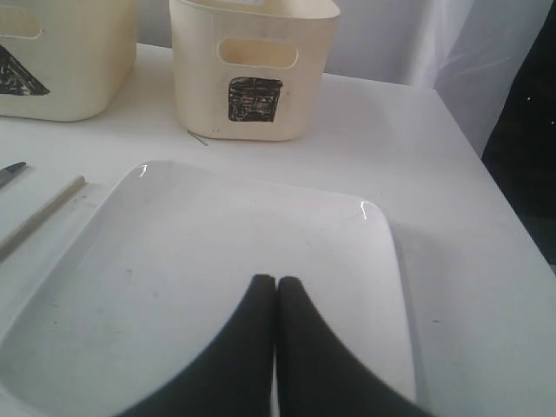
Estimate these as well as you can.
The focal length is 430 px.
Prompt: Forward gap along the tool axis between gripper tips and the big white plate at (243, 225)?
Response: 24.3 cm.

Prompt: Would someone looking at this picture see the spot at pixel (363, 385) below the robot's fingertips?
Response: Yes.

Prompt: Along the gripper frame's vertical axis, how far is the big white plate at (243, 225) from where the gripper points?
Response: Down: 8.9 cm.

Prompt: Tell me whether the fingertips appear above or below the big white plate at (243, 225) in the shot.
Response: Below.

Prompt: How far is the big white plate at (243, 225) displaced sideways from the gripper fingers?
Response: Left: 2.6 cm.

